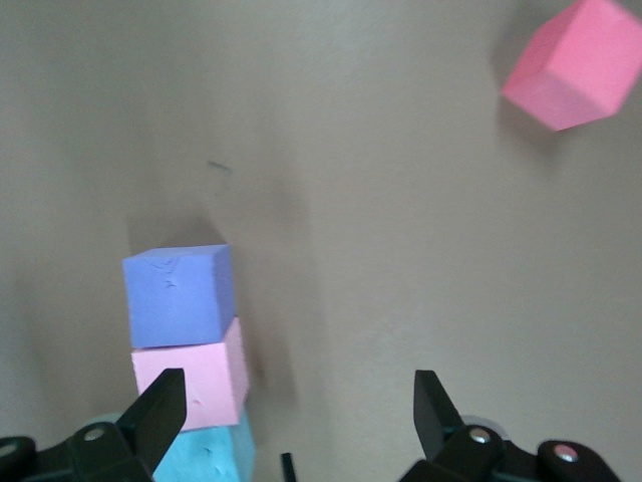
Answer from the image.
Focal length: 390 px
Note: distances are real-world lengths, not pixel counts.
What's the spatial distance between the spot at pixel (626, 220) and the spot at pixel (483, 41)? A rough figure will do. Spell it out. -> twenty centimetres
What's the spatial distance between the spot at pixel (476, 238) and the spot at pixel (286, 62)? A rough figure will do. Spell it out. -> twenty-one centimetres
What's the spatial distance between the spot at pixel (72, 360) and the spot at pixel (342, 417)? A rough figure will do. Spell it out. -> twenty-three centimetres
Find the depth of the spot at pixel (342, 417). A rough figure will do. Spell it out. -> thirty-three centimetres
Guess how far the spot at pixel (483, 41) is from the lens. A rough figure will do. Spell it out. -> thirty-one centimetres
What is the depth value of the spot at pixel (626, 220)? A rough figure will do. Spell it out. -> thirty-four centimetres
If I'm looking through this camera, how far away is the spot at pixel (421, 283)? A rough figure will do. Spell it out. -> thirty-three centimetres
